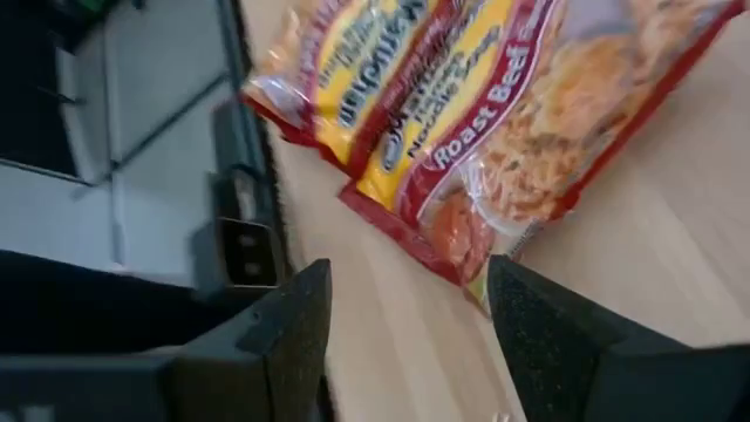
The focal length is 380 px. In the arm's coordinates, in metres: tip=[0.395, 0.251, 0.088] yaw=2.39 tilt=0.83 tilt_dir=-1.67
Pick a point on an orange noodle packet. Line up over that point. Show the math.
Orange noodle packet: at (558, 70)
Spot straight below the gripper: (477, 288)
Gap right in the picture ≈ 0.041 m
Gap up in the picture ≈ 0.078 m
Picture right, in the arm's axes = (cos(yaw), sin(yaw)) = (cos(2.39), sin(2.39)) = (-0.731, 0.683)
Picture up, in the arm's axes = (-sin(yaw), cos(yaw)) = (-0.683, -0.731)
Move = gap right × picture right + gap up × picture up = 0.041 × (-0.731, 0.683) + 0.078 × (-0.683, -0.731) = (-0.083, -0.029) m
Target = tip + move = (0.395, 0.251) + (-0.083, -0.029) = (0.312, 0.222) m
Length of the move = √((-0.083)² + (-0.029)²) = 0.088 m
Already lined up (within 0.02 m)? 0.088 ≥ 0.02, so no
